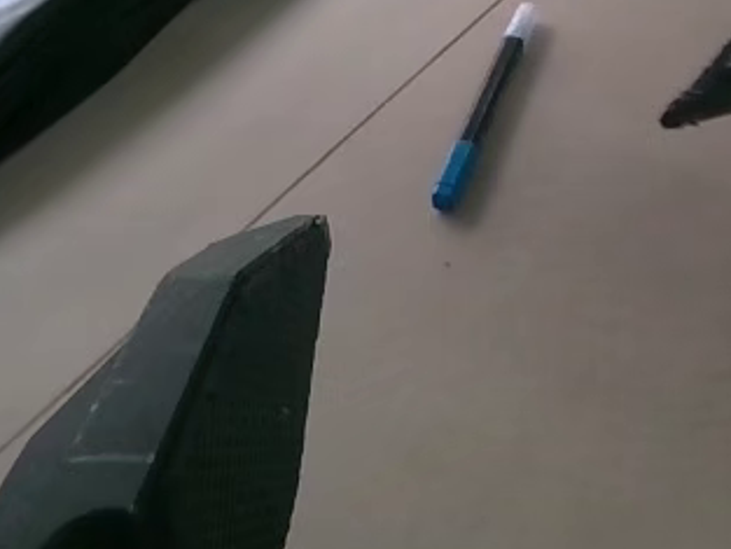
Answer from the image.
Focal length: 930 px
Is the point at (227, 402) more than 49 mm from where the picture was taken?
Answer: Yes.
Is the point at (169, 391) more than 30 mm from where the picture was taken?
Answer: Yes.
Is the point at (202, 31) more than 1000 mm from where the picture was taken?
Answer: No.
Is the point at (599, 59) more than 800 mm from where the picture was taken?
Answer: No.
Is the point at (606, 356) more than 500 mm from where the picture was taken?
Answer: No.
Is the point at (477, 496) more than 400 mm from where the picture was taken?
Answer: No.
